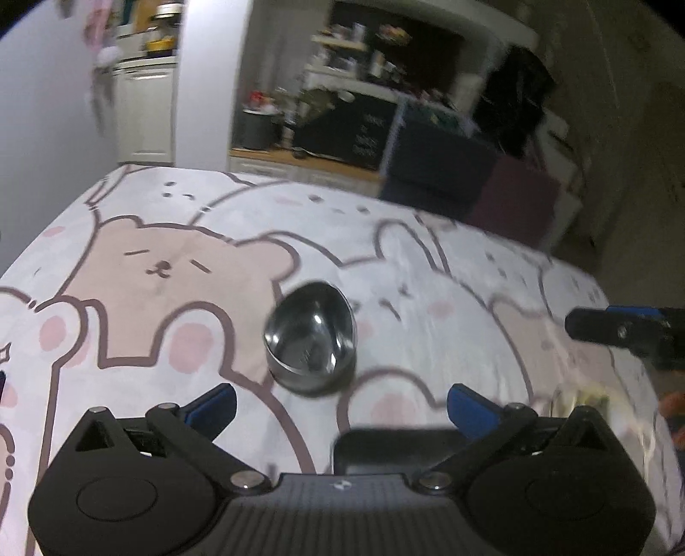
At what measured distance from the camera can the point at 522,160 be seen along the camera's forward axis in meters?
1.726

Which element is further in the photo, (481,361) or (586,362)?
(586,362)

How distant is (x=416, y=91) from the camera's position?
5.323ft

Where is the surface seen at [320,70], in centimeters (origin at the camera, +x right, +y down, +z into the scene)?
(-12.9, -147.7, 154.0)

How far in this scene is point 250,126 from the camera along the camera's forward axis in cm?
176.6

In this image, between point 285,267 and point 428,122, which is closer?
point 285,267

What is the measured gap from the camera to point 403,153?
3.507 feet

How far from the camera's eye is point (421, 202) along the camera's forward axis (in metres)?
1.205

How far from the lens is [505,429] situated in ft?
0.258

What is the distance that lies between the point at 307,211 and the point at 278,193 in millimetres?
75

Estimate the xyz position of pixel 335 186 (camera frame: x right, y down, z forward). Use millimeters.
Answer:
(-39, -852, 2047)

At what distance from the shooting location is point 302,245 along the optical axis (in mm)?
448

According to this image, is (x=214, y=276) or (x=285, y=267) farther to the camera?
(x=285, y=267)

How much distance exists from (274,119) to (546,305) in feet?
6.468

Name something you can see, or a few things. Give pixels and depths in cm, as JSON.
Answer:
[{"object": "round steel bowl", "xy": [309, 337], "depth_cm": 33.5}, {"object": "square tray", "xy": [384, 444], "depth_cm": 22.5}]

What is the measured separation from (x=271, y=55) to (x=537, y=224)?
2246mm

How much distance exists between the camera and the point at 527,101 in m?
1.396

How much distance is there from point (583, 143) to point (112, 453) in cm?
264.9
